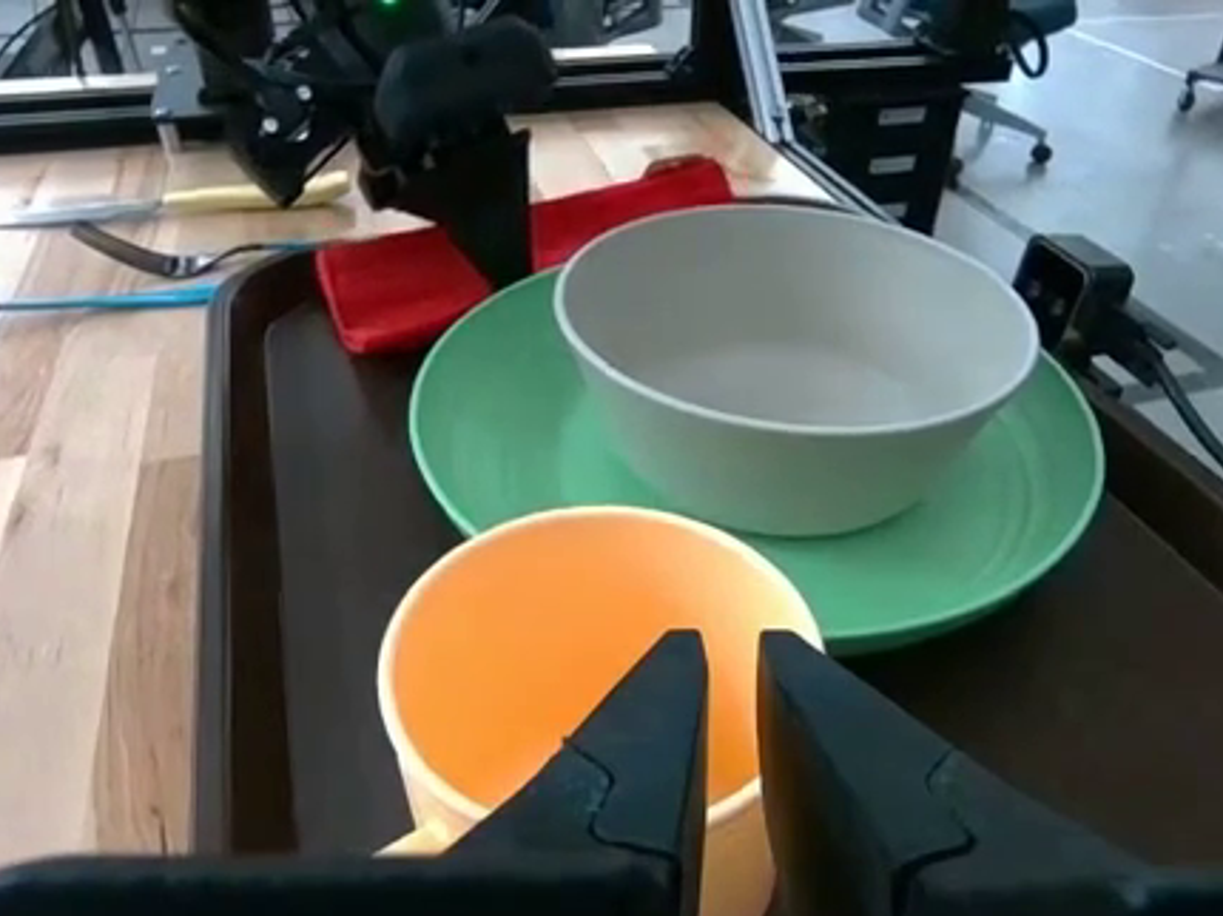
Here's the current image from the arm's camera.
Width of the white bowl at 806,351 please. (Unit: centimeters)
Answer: 15.1 cm
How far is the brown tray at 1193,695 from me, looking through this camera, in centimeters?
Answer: 29.4 cm
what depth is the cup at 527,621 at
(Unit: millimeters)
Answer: 216 mm
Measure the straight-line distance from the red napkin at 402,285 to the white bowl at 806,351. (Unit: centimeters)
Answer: 19.1 cm
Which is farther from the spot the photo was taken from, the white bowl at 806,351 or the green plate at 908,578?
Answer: the white bowl
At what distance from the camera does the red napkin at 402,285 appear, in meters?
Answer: 0.434 m
